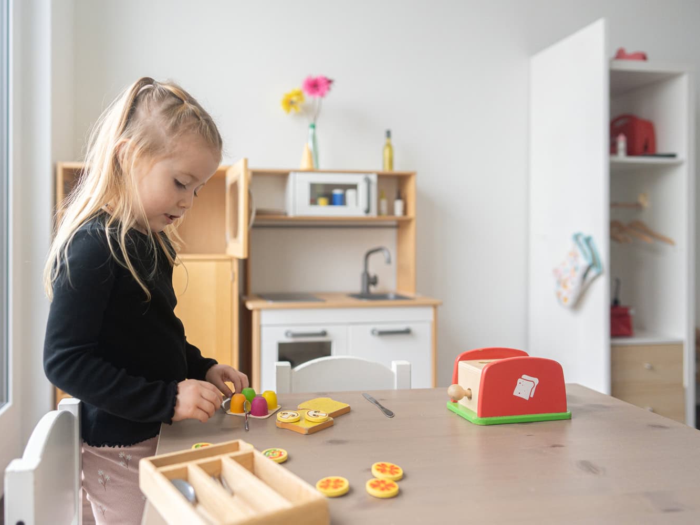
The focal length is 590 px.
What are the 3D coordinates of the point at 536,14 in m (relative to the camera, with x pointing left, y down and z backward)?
(-1.04, -1.38, -3.34)

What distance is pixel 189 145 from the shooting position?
990 millimetres

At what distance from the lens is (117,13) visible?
112 inches

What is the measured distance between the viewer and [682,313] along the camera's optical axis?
9.50 feet

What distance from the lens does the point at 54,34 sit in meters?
2.44

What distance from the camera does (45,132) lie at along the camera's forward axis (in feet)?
7.87

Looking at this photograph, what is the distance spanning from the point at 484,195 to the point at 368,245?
722 mm

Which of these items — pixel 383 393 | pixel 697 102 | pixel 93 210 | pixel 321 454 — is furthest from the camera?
pixel 697 102

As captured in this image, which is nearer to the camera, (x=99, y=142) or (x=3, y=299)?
(x=99, y=142)

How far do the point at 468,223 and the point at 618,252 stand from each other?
0.88m

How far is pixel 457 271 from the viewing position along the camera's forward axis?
3269mm

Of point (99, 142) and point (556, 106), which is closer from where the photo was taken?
point (99, 142)

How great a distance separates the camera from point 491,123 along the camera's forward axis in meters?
3.29

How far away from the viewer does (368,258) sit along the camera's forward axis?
3127mm

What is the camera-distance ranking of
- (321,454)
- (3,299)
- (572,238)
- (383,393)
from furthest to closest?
(572,238)
(3,299)
(383,393)
(321,454)

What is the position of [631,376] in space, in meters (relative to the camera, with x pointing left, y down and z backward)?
(-1.32, 0.54, -2.82)

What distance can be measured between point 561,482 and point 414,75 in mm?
2774

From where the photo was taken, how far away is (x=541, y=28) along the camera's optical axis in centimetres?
335

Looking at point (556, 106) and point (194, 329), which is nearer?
point (194, 329)

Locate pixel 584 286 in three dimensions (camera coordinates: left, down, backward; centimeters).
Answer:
(-111, 12, -285)

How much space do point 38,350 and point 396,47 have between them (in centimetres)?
229

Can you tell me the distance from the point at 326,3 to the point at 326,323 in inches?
66.7

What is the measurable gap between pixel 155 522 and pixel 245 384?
46 centimetres
